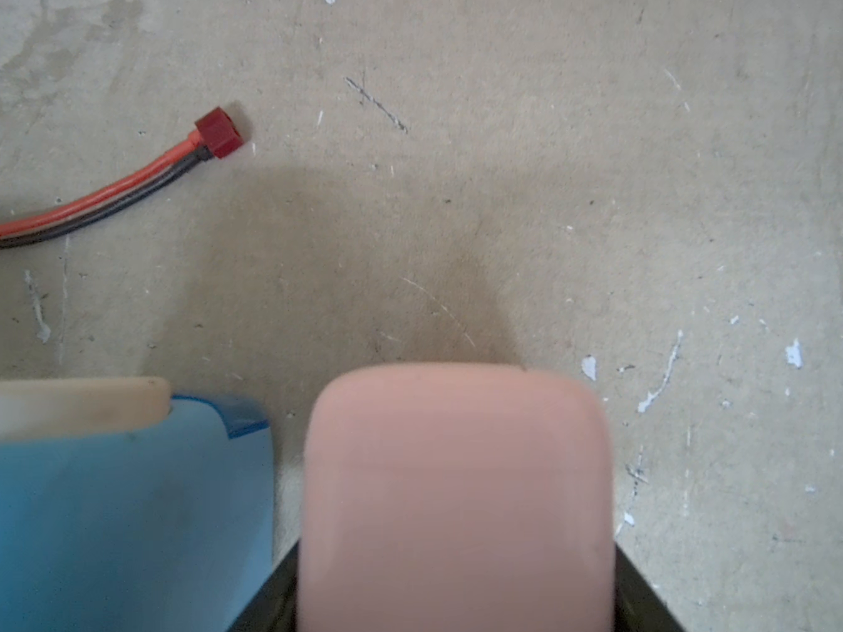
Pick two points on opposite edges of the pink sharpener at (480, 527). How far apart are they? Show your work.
True span ≈ 4.9 cm
Endpoints: (302, 527), (612, 527)
Span in pixels = 612 − 302 = 310 px
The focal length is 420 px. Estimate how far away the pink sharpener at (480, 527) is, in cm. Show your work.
Distance = focal length × true span ÷ span in pixels = 420 × 4.9 ÷ 310 = 6.6 cm
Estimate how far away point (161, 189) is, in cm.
15.4
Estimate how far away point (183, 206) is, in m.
0.154
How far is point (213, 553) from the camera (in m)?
0.101
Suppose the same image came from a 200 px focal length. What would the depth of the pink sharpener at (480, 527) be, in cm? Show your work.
Distance = focal length × true span ÷ span in pixels = 200 × 4.9 ÷ 310 = 3.2 cm
